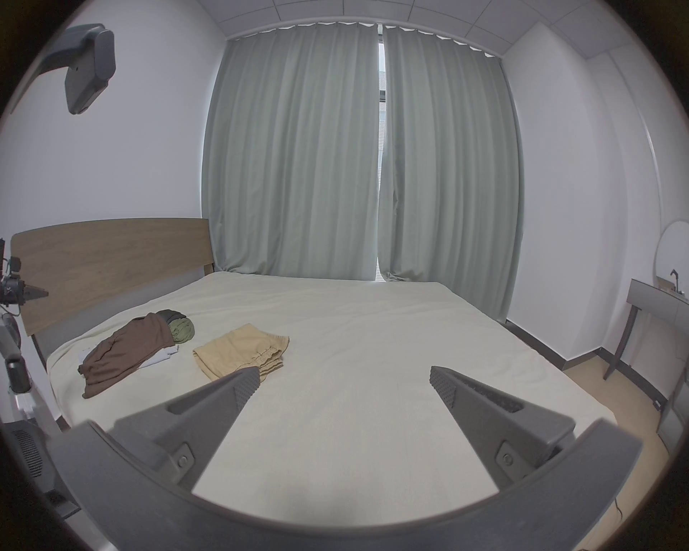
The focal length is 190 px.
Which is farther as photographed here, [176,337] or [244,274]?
[244,274]

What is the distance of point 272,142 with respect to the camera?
1.226m

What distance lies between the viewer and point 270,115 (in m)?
1.162

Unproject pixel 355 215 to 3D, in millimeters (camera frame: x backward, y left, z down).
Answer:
(-1376, -89, -464)

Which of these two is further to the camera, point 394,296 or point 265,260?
point 265,260

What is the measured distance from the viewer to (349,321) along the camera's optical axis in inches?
31.23

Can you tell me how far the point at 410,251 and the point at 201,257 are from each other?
170.1 centimetres

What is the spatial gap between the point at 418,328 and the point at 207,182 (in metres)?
1.867

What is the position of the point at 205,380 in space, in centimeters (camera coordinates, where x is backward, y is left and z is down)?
(-39.4, 37.7, 28.3)

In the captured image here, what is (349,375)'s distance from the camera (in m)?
0.474

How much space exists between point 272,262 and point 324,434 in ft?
4.573

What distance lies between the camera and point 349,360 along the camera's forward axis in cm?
53.9

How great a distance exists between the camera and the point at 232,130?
3.796ft

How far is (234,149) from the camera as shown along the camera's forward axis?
3.993ft

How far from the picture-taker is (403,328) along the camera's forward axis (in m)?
0.736

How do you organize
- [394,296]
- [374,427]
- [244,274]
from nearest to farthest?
1. [374,427]
2. [394,296]
3. [244,274]

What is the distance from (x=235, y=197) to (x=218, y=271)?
65.9 cm

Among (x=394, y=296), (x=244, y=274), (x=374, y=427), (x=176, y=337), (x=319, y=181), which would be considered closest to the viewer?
(x=374, y=427)

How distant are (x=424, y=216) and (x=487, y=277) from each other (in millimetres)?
821

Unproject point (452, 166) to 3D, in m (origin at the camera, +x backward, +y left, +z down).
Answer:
(-1.208, -0.860, -0.863)

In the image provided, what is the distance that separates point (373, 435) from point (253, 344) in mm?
435

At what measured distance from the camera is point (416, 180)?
124.6 cm
